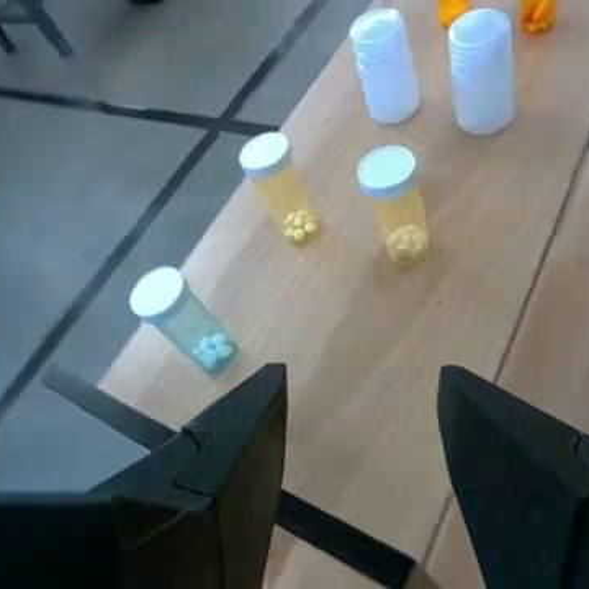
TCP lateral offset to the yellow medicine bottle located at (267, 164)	3.9 cm to the left
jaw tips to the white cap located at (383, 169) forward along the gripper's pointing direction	14.3 cm
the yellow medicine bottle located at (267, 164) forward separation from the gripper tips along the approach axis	17.3 cm
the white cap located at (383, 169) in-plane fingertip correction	1.6 cm to the right and 2.9 cm up
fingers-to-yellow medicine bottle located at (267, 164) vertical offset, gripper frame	2.8 cm up
